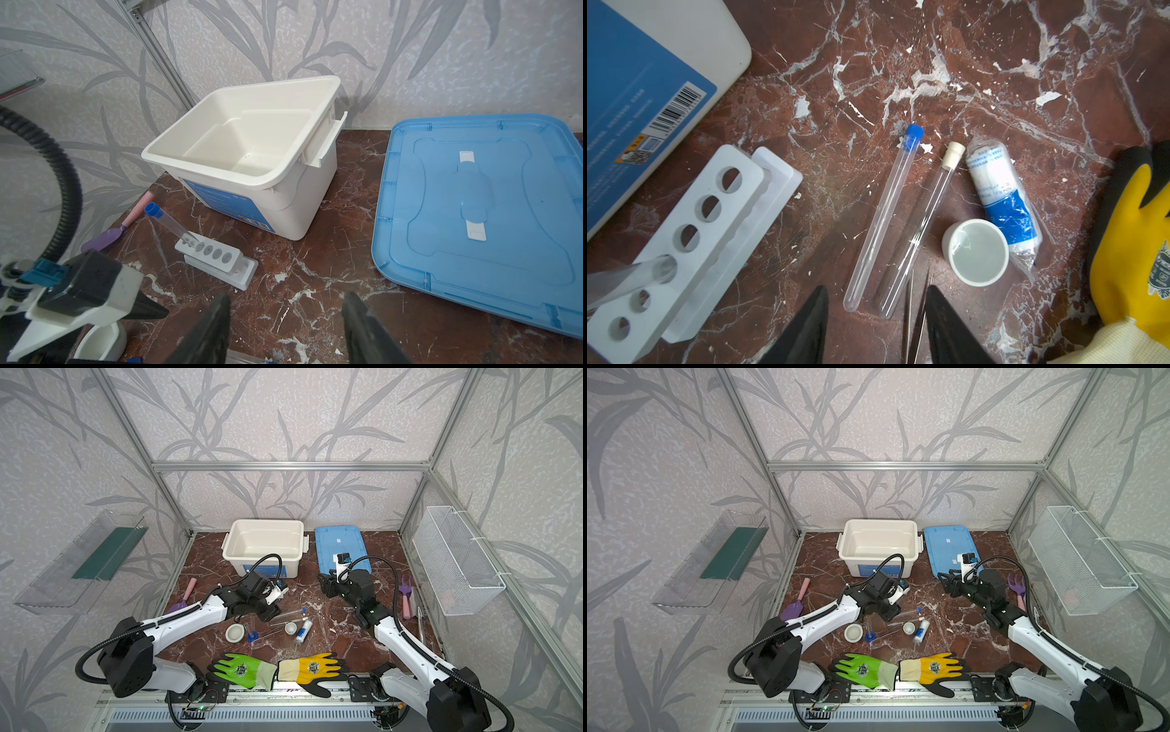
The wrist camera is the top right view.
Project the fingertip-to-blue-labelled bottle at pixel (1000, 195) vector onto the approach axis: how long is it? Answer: Estimated 8.0 centimetres.
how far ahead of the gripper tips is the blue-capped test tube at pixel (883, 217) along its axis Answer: It's 9.1 centimetres.
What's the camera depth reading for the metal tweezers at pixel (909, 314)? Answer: It's about 18.0 centimetres away.
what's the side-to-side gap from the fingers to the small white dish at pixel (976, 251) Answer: Something like 8.2 centimetres right.
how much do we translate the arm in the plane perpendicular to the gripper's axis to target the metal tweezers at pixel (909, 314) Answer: 2.9 centimetres right and 9.1 centimetres down, roughly.
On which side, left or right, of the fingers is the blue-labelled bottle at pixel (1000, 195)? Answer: That's right.
